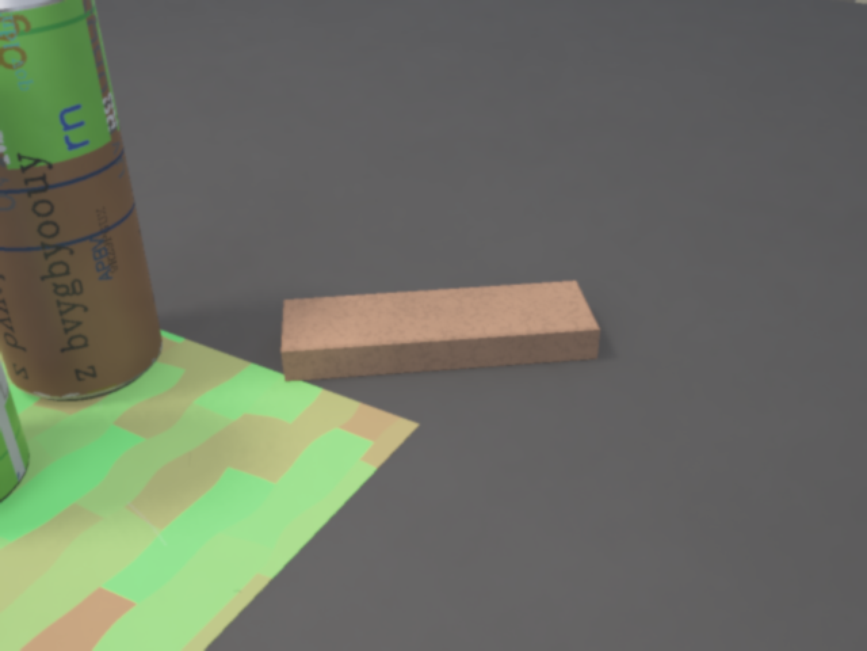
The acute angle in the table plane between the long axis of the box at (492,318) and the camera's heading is 84 degrees.
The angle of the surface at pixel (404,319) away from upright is 90 degrees.
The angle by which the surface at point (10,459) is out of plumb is 0 degrees.
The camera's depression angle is 32 degrees.
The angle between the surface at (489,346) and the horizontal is 90 degrees.
